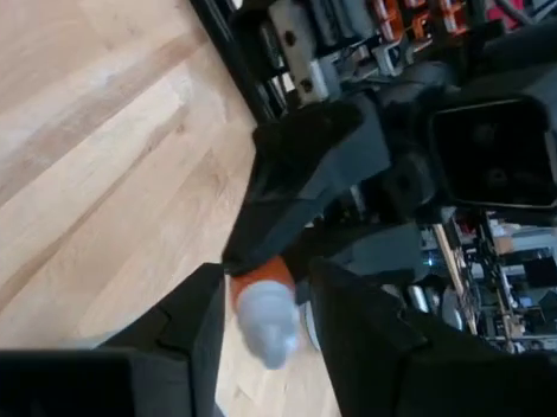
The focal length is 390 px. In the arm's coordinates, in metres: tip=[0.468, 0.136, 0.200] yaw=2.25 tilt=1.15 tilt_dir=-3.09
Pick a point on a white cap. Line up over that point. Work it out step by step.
White cap: pixel (267, 308)
Going straight down, the gripper lands at: (236, 277)
Error right in the image ≈ 0.004 m
Error up in the image ≈ -0.010 m
Image right, in the arm's axes = (cos(yaw), sin(yaw)) = (cos(2.25), sin(2.25)) = (-0.628, 0.778)
Image up, in the arm's axes = (-sin(yaw), cos(yaw)) = (-0.778, -0.628)
Move = error right × image right + error up × image up = 0.004 × (-0.628, 0.778) + (-0.010) × (-0.778, -0.628) = (0.005, 0.009) m
Target = tip + move = (0.468, 0.136) + (0.005, 0.009) = (0.473, 0.145) m
Length of the move = √(0.005² + 0.009²) = 0.010 m
Lined up to begin with (within 0.02 m)? 0.010 < 0.02, so yes
